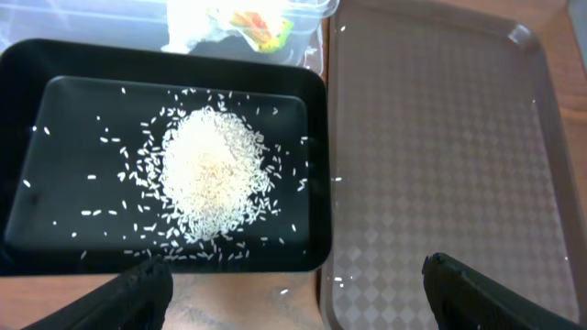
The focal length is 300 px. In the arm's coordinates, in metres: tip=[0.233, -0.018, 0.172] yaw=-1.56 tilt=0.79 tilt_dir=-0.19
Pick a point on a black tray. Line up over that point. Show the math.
Black tray: at (64, 78)
Where the gripper would land: (252, 264)
Error right in the picture ~ -0.185 m
Error up in the picture ~ 0.164 m
Picture right, in the arm's axes = (cos(yaw), sin(yaw)) = (cos(-1.56), sin(-1.56)) = (0.011, -1.000)
Picture up, in the arm's axes = (-sin(yaw), cos(yaw)) = (1.000, 0.011)
Move = error right * picture right + error up * picture up = -0.185 * (0.011, -1.000) + 0.164 * (1.000, 0.011) = (0.162, 0.187) m
New position = tip + move = (0.233, -0.018) + (0.162, 0.187) = (0.395, 0.169) m
Distance to move = sqrt(0.162**2 + 0.187**2) = 0.247 m
Lined up before moving (within 0.02 m)? 0.247 >= 0.02, so no
